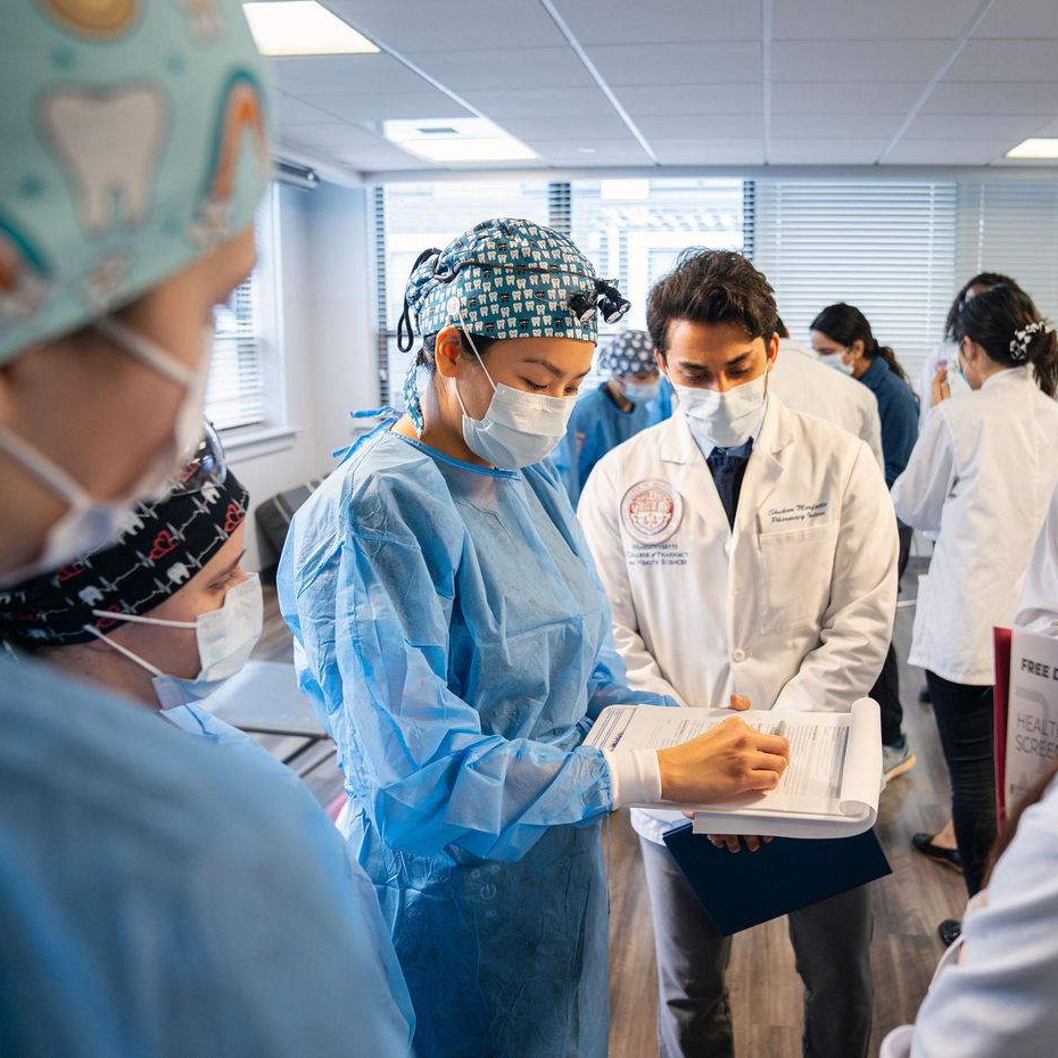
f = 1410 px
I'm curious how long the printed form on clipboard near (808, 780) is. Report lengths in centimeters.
Approx. 25.8 centimetres.
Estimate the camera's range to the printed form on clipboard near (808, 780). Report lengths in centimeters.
Approx. 122.4 centimetres.
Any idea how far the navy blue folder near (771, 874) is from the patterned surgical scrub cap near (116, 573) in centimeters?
Approx. 68.7 centimetres.
